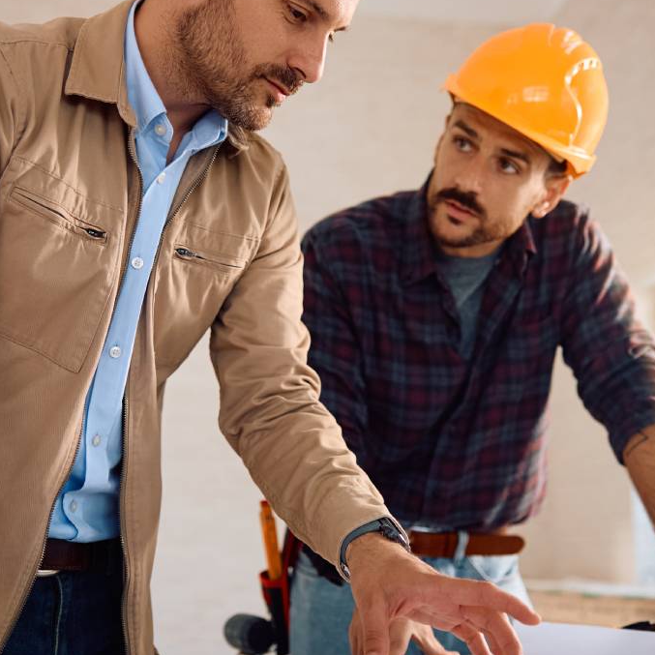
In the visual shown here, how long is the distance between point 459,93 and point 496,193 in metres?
0.27

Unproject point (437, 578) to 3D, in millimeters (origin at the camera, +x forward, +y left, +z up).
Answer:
(1129, -109, -248)

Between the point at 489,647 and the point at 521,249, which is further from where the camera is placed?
the point at 521,249

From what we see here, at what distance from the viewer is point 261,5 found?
58.1 inches

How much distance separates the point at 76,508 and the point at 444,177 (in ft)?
3.55

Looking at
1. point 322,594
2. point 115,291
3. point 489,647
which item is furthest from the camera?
point 322,594

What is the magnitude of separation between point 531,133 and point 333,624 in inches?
39.7

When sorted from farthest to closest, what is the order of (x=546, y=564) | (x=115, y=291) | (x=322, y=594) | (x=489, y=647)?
(x=546, y=564) → (x=322, y=594) → (x=115, y=291) → (x=489, y=647)

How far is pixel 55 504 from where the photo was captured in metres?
1.32

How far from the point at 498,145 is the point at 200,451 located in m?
3.45

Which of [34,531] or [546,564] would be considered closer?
[34,531]

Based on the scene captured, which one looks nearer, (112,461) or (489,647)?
(489,647)

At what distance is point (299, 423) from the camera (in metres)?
1.41

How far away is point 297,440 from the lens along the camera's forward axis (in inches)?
54.5

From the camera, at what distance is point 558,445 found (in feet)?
18.8

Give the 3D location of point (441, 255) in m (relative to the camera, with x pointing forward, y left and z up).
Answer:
(2.17, -0.22, 0.14)

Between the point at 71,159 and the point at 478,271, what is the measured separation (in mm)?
1033

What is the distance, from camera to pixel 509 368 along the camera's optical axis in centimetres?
209

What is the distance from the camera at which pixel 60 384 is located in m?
1.30

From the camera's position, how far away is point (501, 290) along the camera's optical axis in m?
2.12

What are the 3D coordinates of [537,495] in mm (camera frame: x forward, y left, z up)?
(2111, -387, -311)

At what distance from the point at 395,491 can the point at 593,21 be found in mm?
3746

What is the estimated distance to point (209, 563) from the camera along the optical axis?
5.30 metres
